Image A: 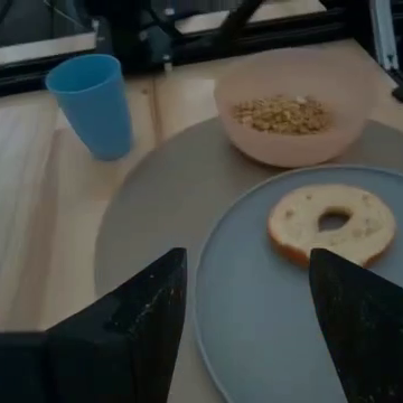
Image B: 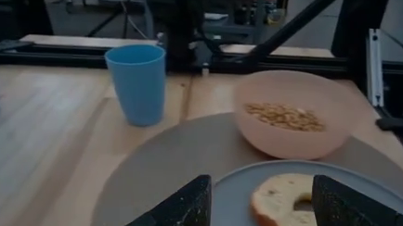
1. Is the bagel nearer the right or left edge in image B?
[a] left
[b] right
b
